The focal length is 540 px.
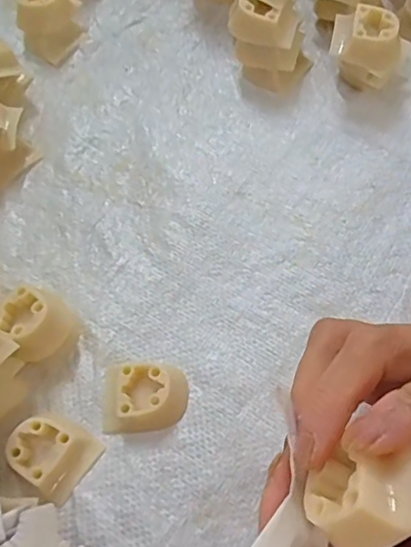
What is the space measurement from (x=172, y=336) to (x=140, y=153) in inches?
5.50

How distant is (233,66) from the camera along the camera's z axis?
1.359 feet

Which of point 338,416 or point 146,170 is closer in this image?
point 338,416

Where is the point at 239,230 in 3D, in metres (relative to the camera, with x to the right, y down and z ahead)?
(0.022, -0.026, 0.348)

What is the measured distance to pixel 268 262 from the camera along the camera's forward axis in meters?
0.34

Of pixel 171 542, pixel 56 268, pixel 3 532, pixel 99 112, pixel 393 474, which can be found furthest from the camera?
pixel 99 112

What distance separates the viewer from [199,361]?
0.31 meters

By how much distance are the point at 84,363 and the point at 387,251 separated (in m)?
0.19

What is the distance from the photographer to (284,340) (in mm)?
306

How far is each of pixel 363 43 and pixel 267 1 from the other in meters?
0.07

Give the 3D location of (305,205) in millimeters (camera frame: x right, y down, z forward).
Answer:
(65, -43, 350)

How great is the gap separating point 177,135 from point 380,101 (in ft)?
0.48

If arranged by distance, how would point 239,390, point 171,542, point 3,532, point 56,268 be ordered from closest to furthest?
1. point 3,532
2. point 171,542
3. point 239,390
4. point 56,268

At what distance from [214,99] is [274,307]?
0.562 ft

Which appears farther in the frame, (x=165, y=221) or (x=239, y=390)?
(x=165, y=221)

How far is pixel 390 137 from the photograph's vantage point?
36.4 centimetres

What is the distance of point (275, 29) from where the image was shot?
37.0 cm

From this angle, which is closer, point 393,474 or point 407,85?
point 393,474

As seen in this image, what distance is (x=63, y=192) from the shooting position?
0.38 meters

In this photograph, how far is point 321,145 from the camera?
0.37m

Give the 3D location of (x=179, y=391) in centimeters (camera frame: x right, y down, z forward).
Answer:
(-1.4, 6.5, 29.0)

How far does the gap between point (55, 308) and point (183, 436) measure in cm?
10.1

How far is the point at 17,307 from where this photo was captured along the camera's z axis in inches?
12.28
